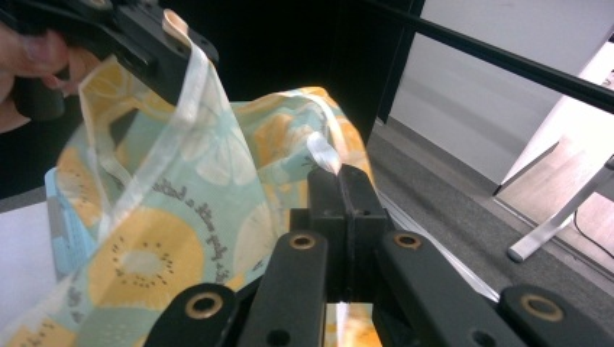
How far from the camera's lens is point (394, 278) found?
62mm

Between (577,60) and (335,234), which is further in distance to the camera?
(577,60)

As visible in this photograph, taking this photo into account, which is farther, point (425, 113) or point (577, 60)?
point (425, 113)

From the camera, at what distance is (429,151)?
1847 mm

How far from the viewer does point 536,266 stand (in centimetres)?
129.8

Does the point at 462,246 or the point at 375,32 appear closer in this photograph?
the point at 375,32

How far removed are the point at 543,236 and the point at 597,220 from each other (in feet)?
1.42

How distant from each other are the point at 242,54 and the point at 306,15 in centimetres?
30.4

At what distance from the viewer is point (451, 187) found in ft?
5.39

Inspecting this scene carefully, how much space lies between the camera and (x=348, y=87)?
1466 millimetres

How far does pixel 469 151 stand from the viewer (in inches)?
65.42

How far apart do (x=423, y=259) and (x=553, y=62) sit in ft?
5.04

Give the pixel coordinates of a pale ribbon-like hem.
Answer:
(193,87)

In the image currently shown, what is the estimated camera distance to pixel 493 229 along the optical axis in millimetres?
1444

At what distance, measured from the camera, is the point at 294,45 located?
132.6cm

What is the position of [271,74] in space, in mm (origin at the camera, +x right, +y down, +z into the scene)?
(-151, -427, 1360)

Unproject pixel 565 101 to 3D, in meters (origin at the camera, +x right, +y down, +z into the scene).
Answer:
(1.121, -0.308, 1.351)

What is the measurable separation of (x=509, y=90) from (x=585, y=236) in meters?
0.78
